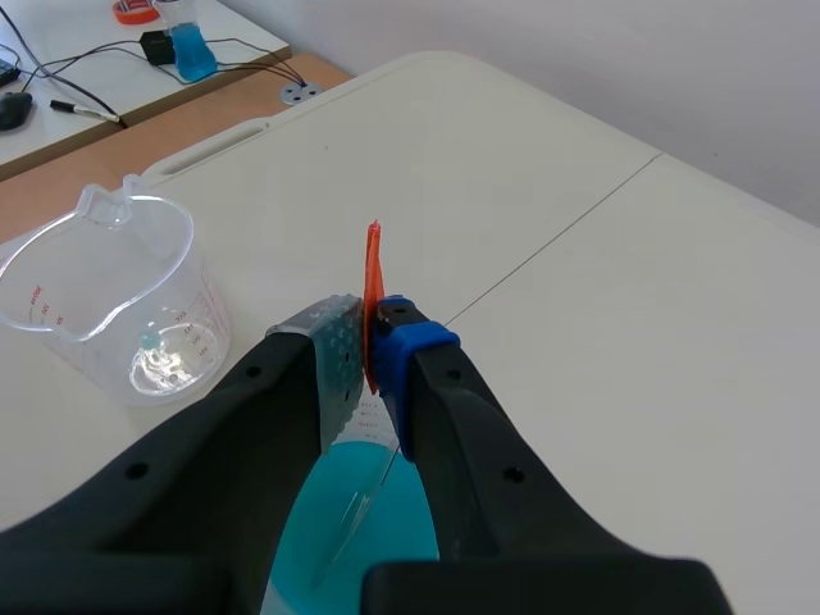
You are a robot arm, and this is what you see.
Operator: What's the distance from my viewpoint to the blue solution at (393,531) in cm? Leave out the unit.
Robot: 22.1
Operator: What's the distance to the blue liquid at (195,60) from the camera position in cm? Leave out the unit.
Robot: 87.5
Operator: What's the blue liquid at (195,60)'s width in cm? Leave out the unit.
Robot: 5.8
